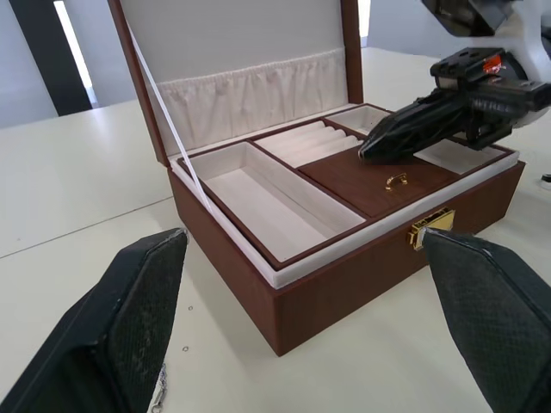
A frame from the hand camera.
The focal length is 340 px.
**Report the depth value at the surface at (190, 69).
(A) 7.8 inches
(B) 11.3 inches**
(B) 11.3 inches

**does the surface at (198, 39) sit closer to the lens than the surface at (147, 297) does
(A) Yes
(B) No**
(B) No

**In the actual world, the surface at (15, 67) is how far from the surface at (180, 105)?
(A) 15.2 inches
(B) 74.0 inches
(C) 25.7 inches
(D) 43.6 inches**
(C) 25.7 inches

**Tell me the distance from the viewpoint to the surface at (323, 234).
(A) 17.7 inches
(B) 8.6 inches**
(B) 8.6 inches

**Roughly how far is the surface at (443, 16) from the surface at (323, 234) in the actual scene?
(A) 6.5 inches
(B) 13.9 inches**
(A) 6.5 inches

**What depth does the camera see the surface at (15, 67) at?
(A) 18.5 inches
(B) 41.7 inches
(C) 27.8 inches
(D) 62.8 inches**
(C) 27.8 inches

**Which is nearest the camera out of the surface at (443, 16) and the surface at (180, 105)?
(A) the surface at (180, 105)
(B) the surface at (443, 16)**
(B) the surface at (443, 16)

